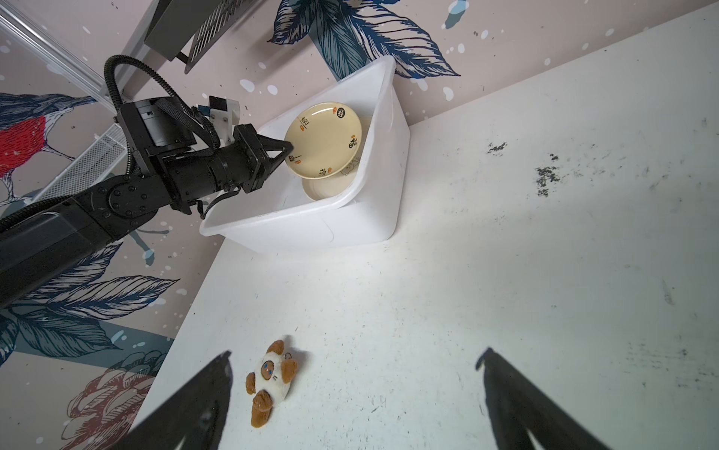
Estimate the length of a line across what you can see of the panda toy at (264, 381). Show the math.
Actual size ≈ 6.6 cm
Edges: (252, 372), (286, 396)
Size in the image = sqrt((286 - 252)^2 + (396 - 372)^2) = 42 px
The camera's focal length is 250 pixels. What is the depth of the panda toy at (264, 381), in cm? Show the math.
Depth = focal length * actual size / size in the image = 250 * 6.6 / 42 = 39.3 cm
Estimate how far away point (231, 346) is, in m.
0.503
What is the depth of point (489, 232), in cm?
33.8
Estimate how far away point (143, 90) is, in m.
0.647
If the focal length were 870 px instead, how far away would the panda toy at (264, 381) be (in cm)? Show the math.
Depth = focal length * actual size / size in the image = 870 * 6.6 / 42 = 136.7 cm
